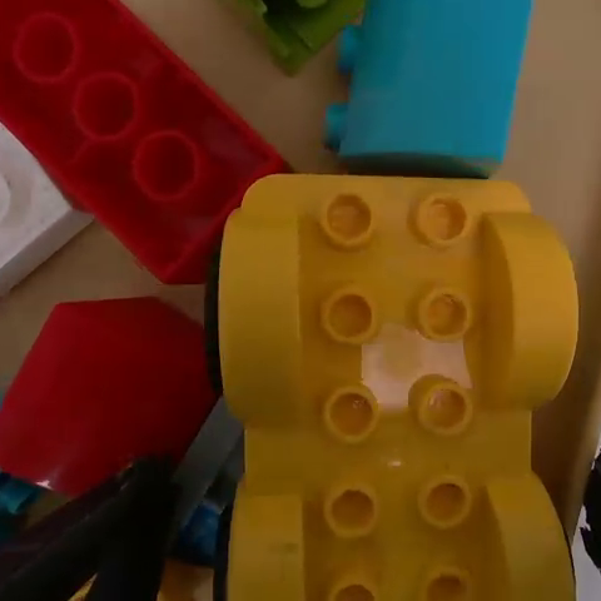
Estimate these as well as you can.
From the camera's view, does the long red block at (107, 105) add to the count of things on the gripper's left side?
yes
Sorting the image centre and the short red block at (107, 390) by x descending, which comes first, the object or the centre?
the centre
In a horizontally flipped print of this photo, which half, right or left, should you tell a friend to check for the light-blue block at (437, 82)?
left
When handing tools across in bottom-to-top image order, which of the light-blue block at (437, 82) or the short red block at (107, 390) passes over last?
the light-blue block
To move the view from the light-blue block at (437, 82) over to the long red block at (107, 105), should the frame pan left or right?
left
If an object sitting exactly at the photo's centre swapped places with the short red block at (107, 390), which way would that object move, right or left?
left
